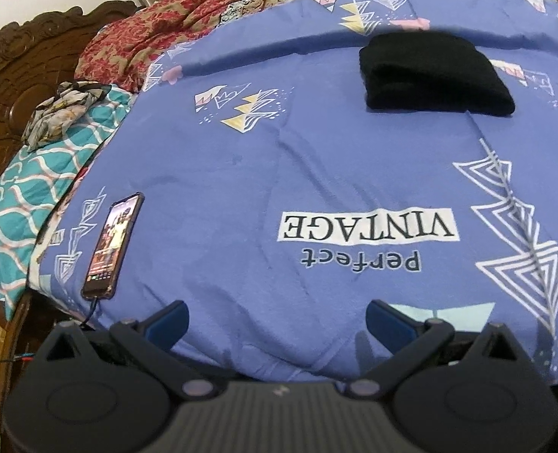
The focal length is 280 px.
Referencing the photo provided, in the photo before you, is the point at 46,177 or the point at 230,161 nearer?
the point at 230,161

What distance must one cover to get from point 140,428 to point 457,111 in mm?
411

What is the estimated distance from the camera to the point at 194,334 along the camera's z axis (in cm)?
22.7

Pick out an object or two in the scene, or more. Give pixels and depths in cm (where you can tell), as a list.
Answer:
- carved wooden headboard (4, 75)
- red floral blanket (152, 33): 69.6 cm
- crumpled cloth (61, 111): 51.0 cm
- phone (113, 248): 33.0 cm
- blue printed bedsheet (312, 159): 30.6 cm
- black pants (435, 73): 27.3 cm

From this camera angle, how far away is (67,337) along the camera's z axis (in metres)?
0.071

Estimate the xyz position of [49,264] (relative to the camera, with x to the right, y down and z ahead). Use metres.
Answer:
(-0.415, 0.064, 0.382)

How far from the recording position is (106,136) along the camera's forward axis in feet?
2.030

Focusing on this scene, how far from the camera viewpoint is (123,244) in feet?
1.075

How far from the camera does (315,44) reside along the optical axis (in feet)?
1.649

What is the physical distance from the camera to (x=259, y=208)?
0.954 feet

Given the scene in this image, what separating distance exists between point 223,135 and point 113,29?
0.916 meters

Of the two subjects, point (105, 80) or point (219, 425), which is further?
point (105, 80)

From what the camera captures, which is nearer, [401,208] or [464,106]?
[401,208]

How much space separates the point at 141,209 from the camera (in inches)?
14.36

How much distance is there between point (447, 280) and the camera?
7.36 inches

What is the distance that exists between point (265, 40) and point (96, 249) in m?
0.544

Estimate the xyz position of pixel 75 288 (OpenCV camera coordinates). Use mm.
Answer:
(-292, 86, 321)

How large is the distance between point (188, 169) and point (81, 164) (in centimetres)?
40.4
